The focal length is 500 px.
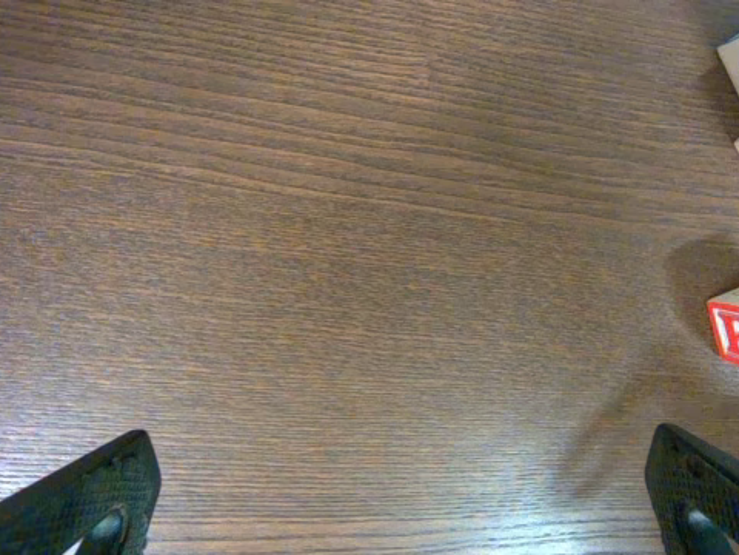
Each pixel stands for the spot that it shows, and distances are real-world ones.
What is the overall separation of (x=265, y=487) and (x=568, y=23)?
0.232 meters

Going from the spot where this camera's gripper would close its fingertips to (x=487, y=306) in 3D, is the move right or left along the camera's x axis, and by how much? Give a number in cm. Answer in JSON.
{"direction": "right", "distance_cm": 4.4}

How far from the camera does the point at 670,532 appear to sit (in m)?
0.083

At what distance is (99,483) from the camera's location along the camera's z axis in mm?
80

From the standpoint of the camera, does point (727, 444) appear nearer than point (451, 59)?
No

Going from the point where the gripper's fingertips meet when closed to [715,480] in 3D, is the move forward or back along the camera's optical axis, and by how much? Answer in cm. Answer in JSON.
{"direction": "back", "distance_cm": 2.3}

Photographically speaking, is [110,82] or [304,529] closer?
[110,82]

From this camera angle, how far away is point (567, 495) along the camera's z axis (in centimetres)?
22.2

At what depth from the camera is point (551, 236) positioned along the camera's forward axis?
0.688ft

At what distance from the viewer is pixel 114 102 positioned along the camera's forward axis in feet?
0.639

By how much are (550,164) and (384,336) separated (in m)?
0.101

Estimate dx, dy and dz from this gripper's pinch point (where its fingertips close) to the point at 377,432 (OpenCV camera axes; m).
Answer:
(-0.002, 0.032, 0.118)

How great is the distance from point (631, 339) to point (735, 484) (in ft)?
0.531

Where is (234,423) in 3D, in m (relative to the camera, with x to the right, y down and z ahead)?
(-0.055, 0.060, 0.209)

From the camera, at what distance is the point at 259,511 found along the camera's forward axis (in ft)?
0.700

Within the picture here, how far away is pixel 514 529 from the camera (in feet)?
0.728

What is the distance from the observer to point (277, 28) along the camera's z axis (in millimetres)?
196

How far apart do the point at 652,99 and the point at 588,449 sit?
0.517ft

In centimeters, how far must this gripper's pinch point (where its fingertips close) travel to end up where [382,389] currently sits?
11.7

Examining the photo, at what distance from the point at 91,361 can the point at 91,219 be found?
0.055 meters

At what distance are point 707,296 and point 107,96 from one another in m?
0.266

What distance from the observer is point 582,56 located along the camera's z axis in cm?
20.3

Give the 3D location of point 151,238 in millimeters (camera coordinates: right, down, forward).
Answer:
(-84, -15, 200)

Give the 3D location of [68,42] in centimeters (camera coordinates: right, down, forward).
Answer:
(-11.1, -8.7, 19.2)
